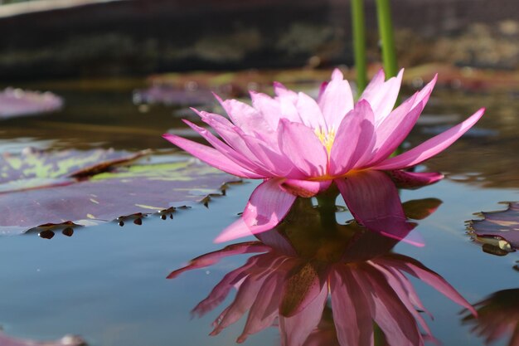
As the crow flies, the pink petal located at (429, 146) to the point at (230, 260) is 10.8 cm.
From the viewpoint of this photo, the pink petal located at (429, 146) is 45.4 cm away.
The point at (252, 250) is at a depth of 42.8 cm.
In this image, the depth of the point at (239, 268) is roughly 40.7 cm.
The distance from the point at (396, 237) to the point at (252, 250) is 6.3 cm.
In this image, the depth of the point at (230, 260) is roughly 41.8 cm.
